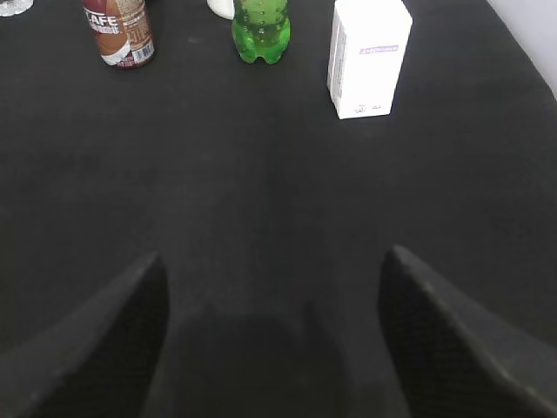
Q1. Could you estimate how far the white carton is from the camera? (Use not visible if it's out of view.)
A1. about 33.9 centimeters

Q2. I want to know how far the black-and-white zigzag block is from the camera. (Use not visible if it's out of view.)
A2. not visible

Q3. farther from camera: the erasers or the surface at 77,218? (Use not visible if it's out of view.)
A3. not visible

Q4. Say how far the surface at 402,323 is from the green bottle at 259,30. (Use not visible if it's out of view.)
A4. about 36.6 centimeters

